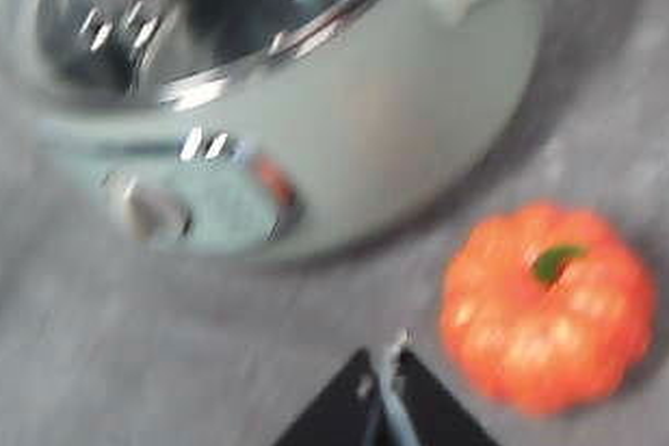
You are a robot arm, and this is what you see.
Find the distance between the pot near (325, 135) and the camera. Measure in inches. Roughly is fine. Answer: 15
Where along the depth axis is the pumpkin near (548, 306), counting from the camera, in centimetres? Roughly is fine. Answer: 36
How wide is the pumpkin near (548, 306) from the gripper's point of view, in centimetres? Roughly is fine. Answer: 8
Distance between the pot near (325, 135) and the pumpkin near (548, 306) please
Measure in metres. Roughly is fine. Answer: 0.11
